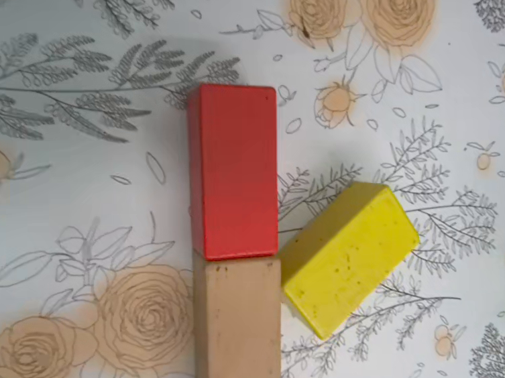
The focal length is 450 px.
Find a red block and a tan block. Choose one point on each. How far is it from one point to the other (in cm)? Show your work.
Red block: pixel (233, 170), depth ≈ 16.1 cm
Tan block: pixel (238, 340), depth ≈ 16.8 cm
Difference in the image plane ≈ 5.8 cm
Depth difference = 16.8 - 16.1 = 0.7 cm
Straight-line distance = sqrt(difference in the image plane^2 + depth difference^2) = sqrt(5.8^2 + 0.7^2) = 5.8 cm
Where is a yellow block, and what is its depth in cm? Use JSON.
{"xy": [349, 257], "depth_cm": 18.1}
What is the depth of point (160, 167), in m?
0.18
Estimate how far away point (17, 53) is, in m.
0.16
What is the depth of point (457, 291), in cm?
24.2
